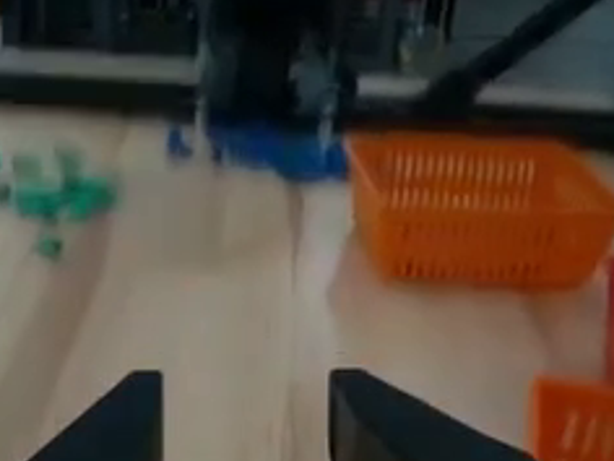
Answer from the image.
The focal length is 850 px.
Input: Which of these two is further from the camera: pixel (329, 162), pixel (495, 113)?
Output: pixel (495, 113)
Input: ok so pixel (550, 173) and pixel (199, 115), which one is further away from the camera in this shot
Output: pixel (199, 115)
Input: How much distance lies between pixel (503, 42) and pixel (199, 115), point to point, in inches? Digits only.
Output: 10.4
Input: Which is the more faraway one, pixel (555, 240) or pixel (81, 326)?
Output: pixel (555, 240)
Input: Estimate depth: pixel (503, 42). Use inches. Digits only.
Output: 29.4
